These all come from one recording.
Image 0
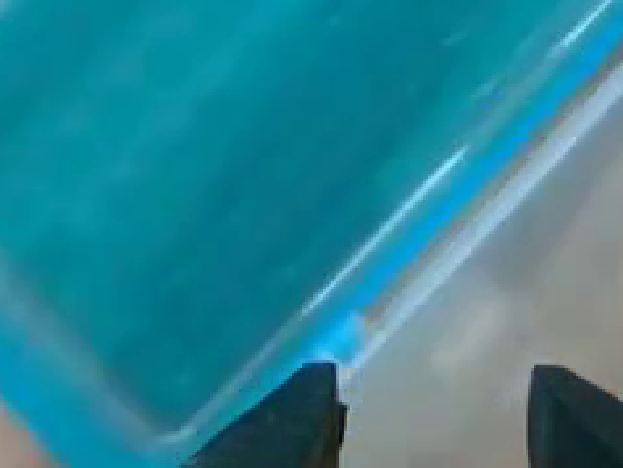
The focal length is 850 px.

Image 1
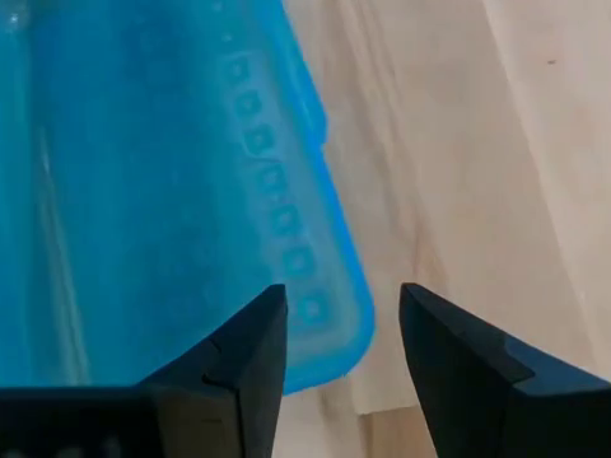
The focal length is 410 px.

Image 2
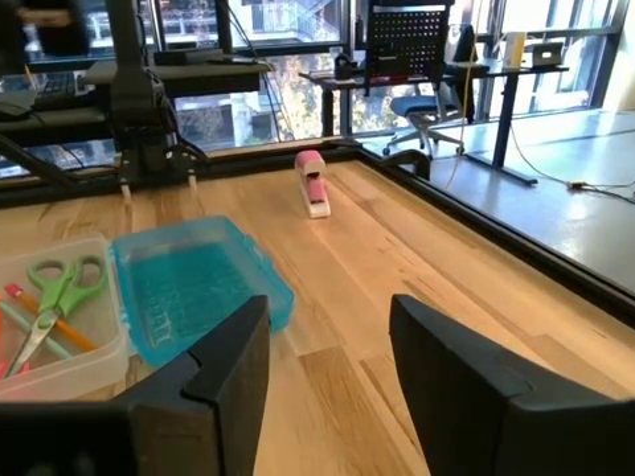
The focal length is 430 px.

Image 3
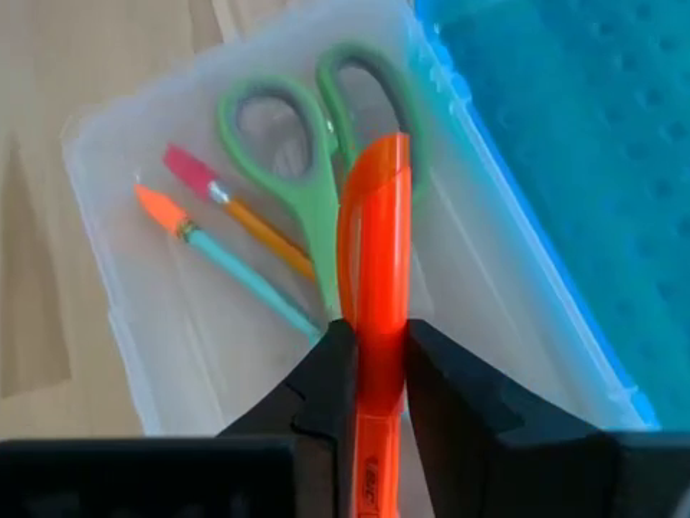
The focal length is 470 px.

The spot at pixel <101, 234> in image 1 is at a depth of 18.0 cm.
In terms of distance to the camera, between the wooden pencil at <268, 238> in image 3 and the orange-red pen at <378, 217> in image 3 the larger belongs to the wooden pencil.
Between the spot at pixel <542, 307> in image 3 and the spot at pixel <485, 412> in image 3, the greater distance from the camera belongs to the spot at pixel <542, 307> in image 3.
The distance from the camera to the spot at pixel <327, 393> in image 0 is 9.4 cm.
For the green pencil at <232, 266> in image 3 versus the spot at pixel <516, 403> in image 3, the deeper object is the green pencil at <232, 266> in image 3.
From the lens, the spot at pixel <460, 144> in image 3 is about 19.0 cm away.
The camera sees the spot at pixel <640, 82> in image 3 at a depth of 18.7 cm.
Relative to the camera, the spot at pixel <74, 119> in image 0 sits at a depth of 21.5 cm.
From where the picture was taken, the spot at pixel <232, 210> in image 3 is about 18.8 cm away.
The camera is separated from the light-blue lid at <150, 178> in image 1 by 18.2 cm.
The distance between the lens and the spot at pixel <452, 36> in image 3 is 19.8 cm.
